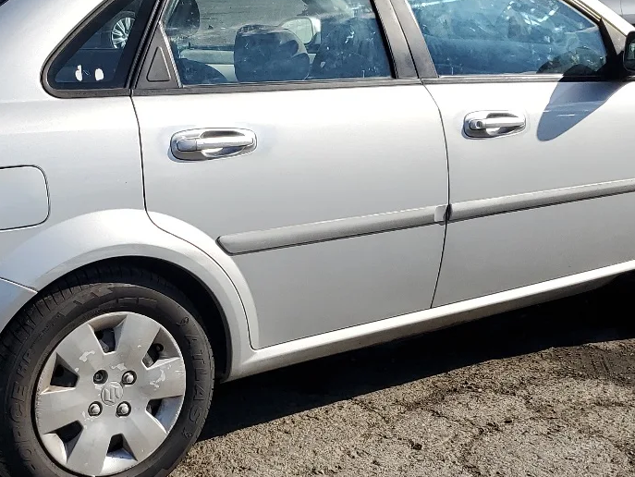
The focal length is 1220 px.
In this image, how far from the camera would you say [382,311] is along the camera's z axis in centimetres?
404

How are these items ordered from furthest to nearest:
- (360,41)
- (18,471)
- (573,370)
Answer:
(573,370) > (360,41) > (18,471)

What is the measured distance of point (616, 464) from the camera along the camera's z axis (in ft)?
12.8

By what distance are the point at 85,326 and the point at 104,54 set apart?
0.77m

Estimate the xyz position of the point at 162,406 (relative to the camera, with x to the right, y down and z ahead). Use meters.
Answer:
(-0.46, 0.49, 3.57)

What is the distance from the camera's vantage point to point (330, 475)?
149 inches

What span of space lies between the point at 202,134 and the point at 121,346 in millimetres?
649

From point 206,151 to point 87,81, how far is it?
0.39 m

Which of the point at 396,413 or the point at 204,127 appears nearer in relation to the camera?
the point at 204,127

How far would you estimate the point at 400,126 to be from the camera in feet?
13.0

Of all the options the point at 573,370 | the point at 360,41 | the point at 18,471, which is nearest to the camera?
the point at 18,471

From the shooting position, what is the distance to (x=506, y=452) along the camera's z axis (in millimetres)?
3980

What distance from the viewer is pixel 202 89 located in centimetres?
359

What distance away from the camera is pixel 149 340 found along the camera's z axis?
346 cm

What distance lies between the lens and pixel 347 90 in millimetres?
3892

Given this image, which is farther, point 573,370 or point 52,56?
point 573,370

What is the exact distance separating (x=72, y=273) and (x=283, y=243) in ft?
2.26

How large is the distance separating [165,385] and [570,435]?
4.72ft

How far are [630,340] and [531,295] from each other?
0.82m

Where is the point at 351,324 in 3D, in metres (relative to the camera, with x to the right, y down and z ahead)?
(0.11, 0.28, 3.98)

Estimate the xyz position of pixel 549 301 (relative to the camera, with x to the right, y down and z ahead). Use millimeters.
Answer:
(901, 249, 4828)

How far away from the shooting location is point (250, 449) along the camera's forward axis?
4.00 m
